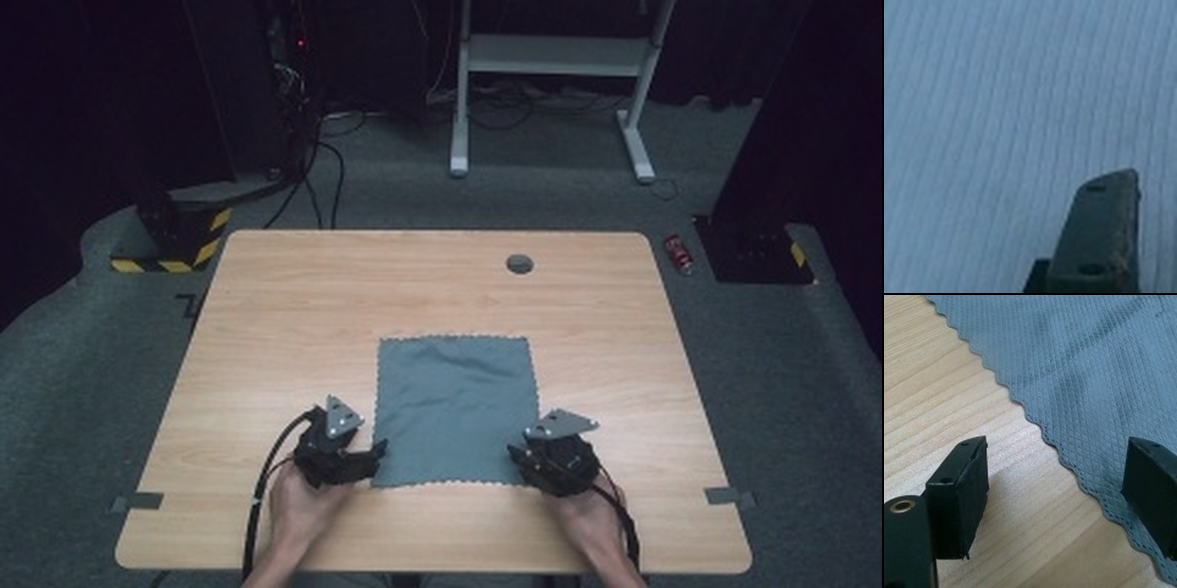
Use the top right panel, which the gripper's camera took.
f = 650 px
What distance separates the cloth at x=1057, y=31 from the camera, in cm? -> Approx. 14.0 centimeters
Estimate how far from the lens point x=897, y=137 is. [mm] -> Approx. 132 millimeters
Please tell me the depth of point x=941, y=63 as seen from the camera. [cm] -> Approx. 13.9 centimeters
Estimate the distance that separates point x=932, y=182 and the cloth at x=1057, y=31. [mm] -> Approx. 42 millimeters
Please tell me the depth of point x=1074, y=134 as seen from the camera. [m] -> Approx. 0.126 meters
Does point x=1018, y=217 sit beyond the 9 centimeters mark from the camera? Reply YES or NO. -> YES
